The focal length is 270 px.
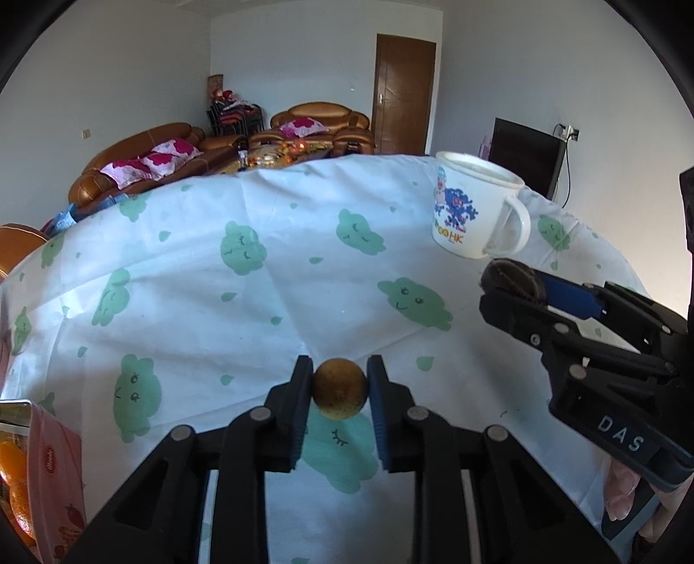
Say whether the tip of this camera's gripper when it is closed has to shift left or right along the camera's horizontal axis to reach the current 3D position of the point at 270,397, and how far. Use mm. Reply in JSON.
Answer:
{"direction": "left", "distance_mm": 25}

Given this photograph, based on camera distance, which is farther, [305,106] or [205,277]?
[305,106]

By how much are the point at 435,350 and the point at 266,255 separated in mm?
170

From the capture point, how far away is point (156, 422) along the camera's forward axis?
0.118 m

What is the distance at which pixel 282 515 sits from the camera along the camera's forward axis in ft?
0.303

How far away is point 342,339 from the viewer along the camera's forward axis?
0.570 feet

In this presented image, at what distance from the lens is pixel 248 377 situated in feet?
0.491

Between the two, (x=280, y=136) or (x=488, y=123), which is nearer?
(x=488, y=123)

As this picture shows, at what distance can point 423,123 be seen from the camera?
3.319 metres

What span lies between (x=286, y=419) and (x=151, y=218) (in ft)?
0.853

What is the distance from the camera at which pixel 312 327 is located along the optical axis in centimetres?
18.1

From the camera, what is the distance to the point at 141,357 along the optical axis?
0.149 meters

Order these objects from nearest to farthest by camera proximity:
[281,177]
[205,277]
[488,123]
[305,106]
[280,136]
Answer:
[205,277]
[281,177]
[488,123]
[280,136]
[305,106]

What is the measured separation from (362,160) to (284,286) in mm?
204

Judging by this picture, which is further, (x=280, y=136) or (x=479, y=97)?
(x=280, y=136)

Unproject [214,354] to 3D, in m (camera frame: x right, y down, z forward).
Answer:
(-0.083, 0.038, 0.159)

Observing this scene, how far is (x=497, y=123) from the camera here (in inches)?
51.19

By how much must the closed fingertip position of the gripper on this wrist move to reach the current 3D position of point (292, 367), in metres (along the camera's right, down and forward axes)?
(-0.028, 0.009, 0.026)

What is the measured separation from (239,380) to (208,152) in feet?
10.282

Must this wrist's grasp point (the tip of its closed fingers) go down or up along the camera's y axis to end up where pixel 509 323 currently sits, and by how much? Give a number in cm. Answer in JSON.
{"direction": "up", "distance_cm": 2.2}

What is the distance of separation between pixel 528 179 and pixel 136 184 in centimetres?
266.1

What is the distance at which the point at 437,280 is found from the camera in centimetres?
22.6

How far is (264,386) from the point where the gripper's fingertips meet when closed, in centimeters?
5.0

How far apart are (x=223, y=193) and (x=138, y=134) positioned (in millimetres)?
3005

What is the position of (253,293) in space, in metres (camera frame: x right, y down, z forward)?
(-0.069, -0.002, 0.204)

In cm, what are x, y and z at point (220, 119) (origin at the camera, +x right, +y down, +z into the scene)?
(-169.4, -252.0, 288.1)

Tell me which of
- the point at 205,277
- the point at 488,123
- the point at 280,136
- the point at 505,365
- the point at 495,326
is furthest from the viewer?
the point at 280,136
